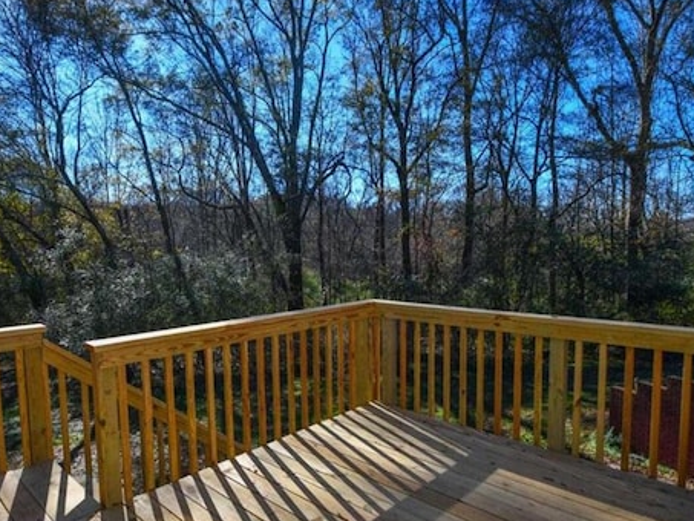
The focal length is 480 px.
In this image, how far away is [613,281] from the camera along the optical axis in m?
7.56

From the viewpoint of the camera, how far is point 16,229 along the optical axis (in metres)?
10.8

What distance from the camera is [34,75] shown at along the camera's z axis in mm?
9574

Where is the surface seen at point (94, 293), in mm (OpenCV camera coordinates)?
(-3645, 478, 6899)

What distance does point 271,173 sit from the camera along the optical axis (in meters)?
9.24

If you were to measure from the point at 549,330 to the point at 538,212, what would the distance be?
549 centimetres

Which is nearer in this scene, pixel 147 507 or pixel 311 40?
pixel 147 507

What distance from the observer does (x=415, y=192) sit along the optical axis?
9.05 m

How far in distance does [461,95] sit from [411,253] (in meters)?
2.89

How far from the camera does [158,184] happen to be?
10.9 m

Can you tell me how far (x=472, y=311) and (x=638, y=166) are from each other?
6.32 meters

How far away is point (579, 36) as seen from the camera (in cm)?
814

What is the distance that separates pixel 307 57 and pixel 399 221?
3607 mm

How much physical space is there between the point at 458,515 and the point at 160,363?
244 inches

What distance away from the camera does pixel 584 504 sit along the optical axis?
2.27 m

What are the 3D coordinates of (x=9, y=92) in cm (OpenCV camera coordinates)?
(-662, -329, 947)

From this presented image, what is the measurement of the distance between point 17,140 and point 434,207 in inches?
330

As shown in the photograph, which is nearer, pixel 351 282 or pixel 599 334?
pixel 599 334

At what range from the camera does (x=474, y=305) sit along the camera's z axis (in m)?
7.50

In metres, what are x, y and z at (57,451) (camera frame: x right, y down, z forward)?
(-3.35, 2.21, 5.48)

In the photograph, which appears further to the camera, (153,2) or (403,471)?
(153,2)

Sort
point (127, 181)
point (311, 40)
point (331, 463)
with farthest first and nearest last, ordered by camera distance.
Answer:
point (127, 181) > point (311, 40) > point (331, 463)

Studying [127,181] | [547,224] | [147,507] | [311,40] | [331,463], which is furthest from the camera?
[127,181]
